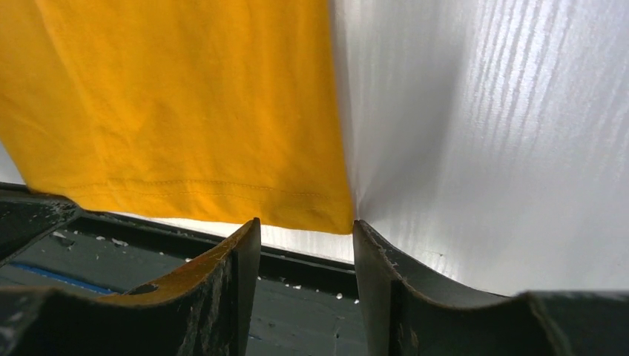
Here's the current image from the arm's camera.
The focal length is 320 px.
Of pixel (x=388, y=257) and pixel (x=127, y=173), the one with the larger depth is pixel (x=127, y=173).
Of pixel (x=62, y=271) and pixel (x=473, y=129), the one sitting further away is pixel (x=62, y=271).
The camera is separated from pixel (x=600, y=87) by 4 inches.
